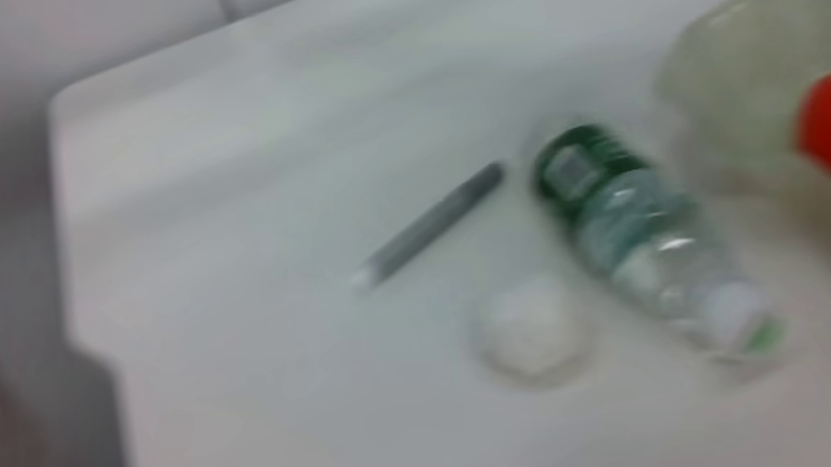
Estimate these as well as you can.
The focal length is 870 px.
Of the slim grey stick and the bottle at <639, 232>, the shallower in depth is the bottle.
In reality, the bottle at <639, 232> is 0.059 m wide.
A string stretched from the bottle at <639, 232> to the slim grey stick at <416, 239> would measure 0.145 m.
